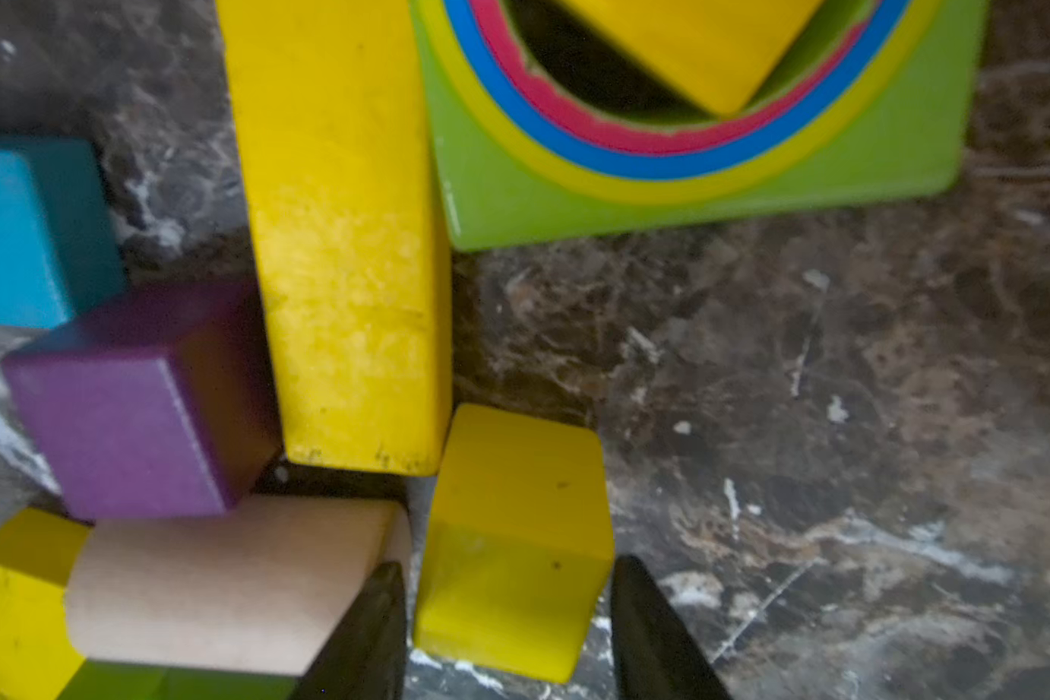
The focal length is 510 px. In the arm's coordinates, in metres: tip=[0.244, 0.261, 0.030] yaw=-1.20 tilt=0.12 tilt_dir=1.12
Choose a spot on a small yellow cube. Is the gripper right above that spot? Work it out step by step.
Small yellow cube: pixel (514, 475)
Where the gripper would land: (509, 586)
Error right in the picture: about 0.000 m
Error up in the picture: about 0.020 m
Picture right, in the arm's axes = (cos(yaw), sin(yaw)) = (cos(-1.20), sin(-1.20)) = (0.362, -0.932)
Picture up, in the arm's axes = (-sin(yaw), cos(yaw)) = (0.932, 0.362)
Move = error right * picture right + error up * picture up = 0.000 * (0.362, -0.932) + 0.020 * (0.932, 0.362) = (0.019, 0.007) m
Target = tip + move = (0.244, 0.261) + (0.019, 0.007) = (0.263, 0.268) m
Distance to move = sqrt(0.019^2 + 0.007^2) = 0.02025 m
Lined up (within 0.02 m)? 0.02025 >= 0.02, so no
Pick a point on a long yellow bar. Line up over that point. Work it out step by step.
Long yellow bar: pixel (342, 158)
Where the gripper would land: (509, 586)
Error right in the picture: about -0.026 m
Error up in the picture: about 0.071 m
Picture right, in the arm's axes = (cos(yaw), sin(yaw)) = (cos(-1.20), sin(-1.20)) = (0.362, -0.932)
Picture up, in the arm's axes = (-sin(yaw), cos(yaw)) = (0.932, 0.362)
Move = error right * picture right + error up * picture up = -0.026 * (0.362, -0.932) + 0.071 * (0.932, 0.362) = (0.057, 0.050) m
Target = tip + move = (0.244, 0.261) + (0.057, 0.050) = (0.301, 0.311) m
Distance to move = sqrt(0.057^2 + 0.050^2) = 0.076 m
Lined up before the move (within 0.02 m)? 0.076 >= 0.02, so no
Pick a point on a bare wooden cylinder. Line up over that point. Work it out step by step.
Bare wooden cylinder: pixel (229, 585)
Where the gripper would land: (509, 586)
Error right in the picture: about -0.053 m
Error up in the picture: about 0.000 m
Picture right, in the arm's axes = (cos(yaw), sin(yaw)) = (cos(-1.20), sin(-1.20)) = (0.362, -0.932)
Picture up, in the arm's axes = (-sin(yaw), cos(yaw)) = (0.932, 0.362)
Move = error right * picture right + error up * picture up = -0.053 * (0.362, -0.932) + 0.000 * (0.932, 0.362) = (-0.019, 0.049) m
Target = tip + move = (0.244, 0.261) + (-0.019, 0.049) = (0.225, 0.310) m
Distance to move = sqrt((-0.019)^2 + 0.049^2) = 0.053 m
Lined up before the move (within 0.02 m)? 0.053 >= 0.02, so no
